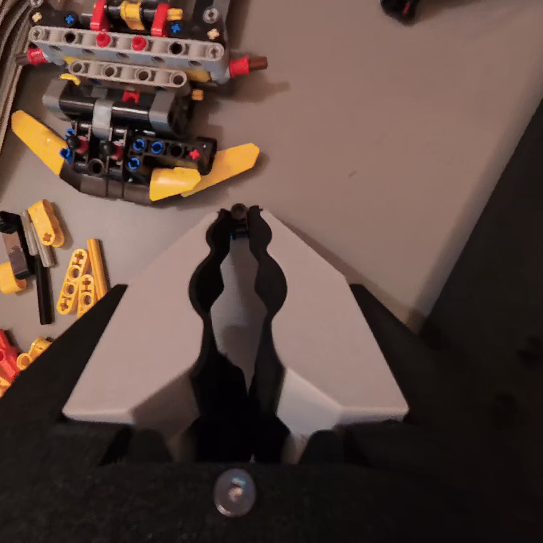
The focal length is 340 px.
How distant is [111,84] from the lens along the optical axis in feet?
0.461

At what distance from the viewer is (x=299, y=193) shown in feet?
0.499

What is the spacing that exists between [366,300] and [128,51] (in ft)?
0.434

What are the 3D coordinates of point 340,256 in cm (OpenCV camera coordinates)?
(2.8, -0.7, 15.0)

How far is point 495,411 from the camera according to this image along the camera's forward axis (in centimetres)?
12.5

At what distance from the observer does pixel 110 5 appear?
133 millimetres

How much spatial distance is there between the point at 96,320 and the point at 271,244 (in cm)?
5.7

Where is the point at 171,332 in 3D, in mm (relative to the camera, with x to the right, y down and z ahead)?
(-24, 14, 80)

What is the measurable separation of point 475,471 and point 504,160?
132 millimetres

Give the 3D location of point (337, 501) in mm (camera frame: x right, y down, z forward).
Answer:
(9, 32, 52)

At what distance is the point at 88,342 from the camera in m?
0.076

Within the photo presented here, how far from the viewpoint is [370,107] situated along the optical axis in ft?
0.496

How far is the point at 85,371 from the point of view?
0.228ft

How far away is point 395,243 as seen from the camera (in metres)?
0.149

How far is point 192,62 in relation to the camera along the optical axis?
13.3 centimetres
